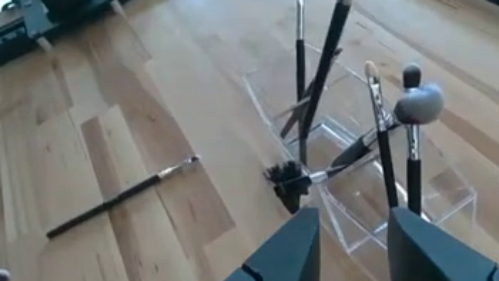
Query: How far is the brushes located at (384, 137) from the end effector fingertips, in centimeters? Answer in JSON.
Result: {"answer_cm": 15.5}
